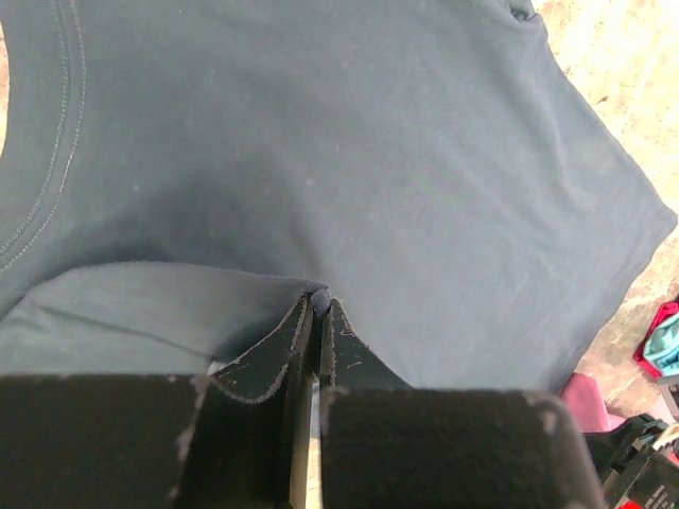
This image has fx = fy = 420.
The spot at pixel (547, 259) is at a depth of 0.43 meters.
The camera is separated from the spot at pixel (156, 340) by 0.24 meters.
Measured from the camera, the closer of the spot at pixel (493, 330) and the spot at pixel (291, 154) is the spot at pixel (291, 154).
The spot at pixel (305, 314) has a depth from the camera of 0.12 meters.
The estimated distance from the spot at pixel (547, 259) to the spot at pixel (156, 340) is 0.38 meters.
